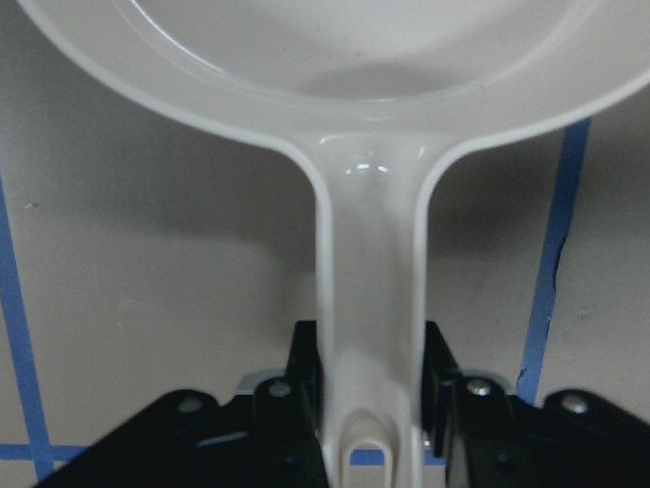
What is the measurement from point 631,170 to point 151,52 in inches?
7.66

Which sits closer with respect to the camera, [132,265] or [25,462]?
[132,265]

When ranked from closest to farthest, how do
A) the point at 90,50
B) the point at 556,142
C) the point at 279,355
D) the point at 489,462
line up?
1. the point at 489,462
2. the point at 90,50
3. the point at 556,142
4. the point at 279,355

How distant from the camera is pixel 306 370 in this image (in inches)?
4.67

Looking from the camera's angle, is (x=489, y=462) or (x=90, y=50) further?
(x=90, y=50)

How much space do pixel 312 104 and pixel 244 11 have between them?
39mm

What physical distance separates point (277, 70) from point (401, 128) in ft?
0.16

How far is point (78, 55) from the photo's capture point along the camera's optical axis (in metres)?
0.14

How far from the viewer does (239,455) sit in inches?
3.81

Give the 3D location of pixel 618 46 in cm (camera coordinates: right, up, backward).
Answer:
(9.0, 6.1, -14.9)

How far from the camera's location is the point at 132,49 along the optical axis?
15.7cm

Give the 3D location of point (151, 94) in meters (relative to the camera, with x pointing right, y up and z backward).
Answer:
(-0.052, 0.045, -0.148)

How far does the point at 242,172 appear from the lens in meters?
0.20

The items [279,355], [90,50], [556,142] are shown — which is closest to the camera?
[90,50]

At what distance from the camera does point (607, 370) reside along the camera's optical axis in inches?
9.00

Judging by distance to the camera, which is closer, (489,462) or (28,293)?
(489,462)

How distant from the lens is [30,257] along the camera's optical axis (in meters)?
0.21

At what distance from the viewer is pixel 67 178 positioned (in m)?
0.20

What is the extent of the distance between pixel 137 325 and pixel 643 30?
0.22 meters

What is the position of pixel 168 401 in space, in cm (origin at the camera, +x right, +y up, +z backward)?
(-3.2, -3.2, -10.0)

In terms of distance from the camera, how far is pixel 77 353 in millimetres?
221

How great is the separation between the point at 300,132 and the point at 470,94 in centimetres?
6.0

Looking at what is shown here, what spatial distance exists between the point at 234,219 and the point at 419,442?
115 millimetres
